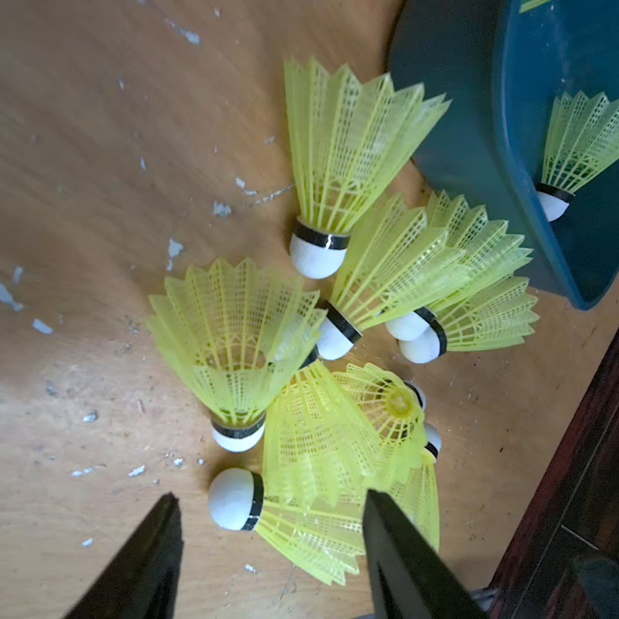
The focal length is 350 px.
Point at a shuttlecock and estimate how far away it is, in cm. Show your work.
Pixel: (593, 130)
Endpoints: (552, 110), (604, 168)
Apparent size = √((604 - 552)² + (168 - 110)²) = 78 px
Actual size ≈ 5.5 cm
Distance = focal length · actual size / apparent size = 350 · 5.5 / 78 = 24.7 cm
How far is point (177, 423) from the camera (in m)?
0.166
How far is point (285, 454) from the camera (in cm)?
17.3
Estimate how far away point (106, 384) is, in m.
0.142
